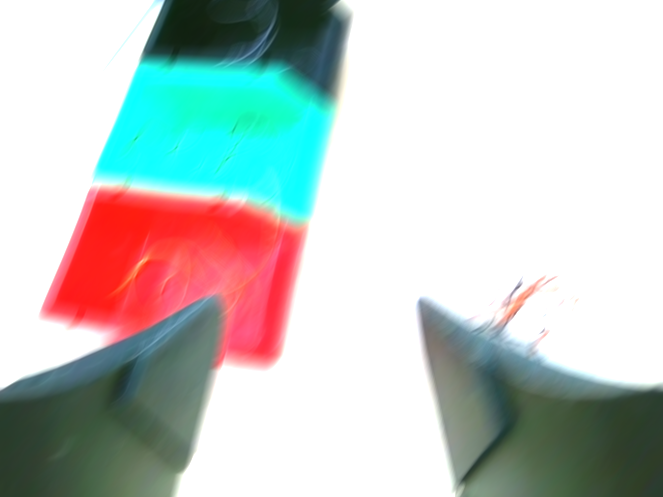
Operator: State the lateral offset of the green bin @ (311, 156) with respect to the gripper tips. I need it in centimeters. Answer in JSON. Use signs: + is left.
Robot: {"left_cm": 1.4}
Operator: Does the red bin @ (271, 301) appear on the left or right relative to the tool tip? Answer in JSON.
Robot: {"estimate": "left"}
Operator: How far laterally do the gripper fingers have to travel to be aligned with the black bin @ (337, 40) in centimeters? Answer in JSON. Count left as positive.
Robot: {"left_cm": -1.0}
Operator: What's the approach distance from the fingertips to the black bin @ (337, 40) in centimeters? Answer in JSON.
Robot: {"estimate_cm": 33.1}
